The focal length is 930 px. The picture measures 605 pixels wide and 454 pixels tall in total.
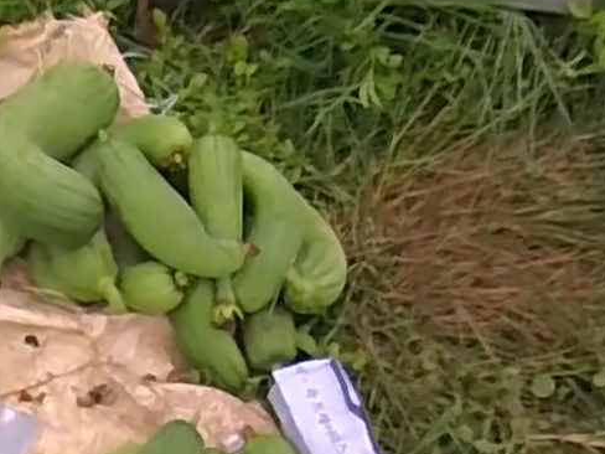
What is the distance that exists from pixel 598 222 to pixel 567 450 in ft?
0.916

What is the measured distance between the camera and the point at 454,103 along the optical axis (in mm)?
1029

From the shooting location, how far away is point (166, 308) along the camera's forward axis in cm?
76.2

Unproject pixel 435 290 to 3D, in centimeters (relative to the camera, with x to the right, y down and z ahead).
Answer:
(13.1, 6.3, 90.9)

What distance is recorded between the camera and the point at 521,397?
811 mm

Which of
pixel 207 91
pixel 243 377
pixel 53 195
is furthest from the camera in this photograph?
pixel 207 91

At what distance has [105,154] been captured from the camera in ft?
2.591

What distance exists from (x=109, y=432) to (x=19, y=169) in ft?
0.740

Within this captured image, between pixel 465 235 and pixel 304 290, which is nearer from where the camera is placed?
pixel 304 290

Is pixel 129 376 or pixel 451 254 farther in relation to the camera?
pixel 451 254

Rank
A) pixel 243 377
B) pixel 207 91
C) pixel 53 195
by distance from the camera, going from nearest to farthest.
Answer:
pixel 53 195 < pixel 243 377 < pixel 207 91

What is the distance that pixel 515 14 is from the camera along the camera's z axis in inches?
39.74

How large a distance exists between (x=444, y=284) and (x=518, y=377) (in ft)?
0.434

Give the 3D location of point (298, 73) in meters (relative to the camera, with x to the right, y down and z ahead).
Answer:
(-0.005, -0.160, 0.981)

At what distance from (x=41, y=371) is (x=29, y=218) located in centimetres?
14.0

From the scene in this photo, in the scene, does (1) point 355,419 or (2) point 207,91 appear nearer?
(1) point 355,419

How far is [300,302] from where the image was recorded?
79.2cm

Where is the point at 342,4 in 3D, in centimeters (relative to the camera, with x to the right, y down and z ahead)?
(4.1, -22.6, 95.6)

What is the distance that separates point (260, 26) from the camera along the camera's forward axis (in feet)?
3.194

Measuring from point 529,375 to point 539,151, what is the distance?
0.284m

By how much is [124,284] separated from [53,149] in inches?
5.36

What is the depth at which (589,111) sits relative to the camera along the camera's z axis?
104.9 cm

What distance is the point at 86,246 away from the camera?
76.0 cm
